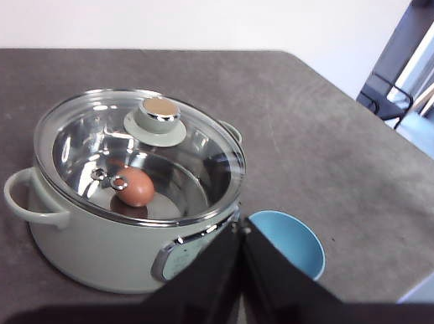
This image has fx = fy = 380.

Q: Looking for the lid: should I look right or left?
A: left
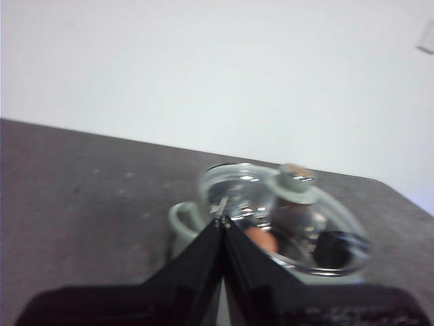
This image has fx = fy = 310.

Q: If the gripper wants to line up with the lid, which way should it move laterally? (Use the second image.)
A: right
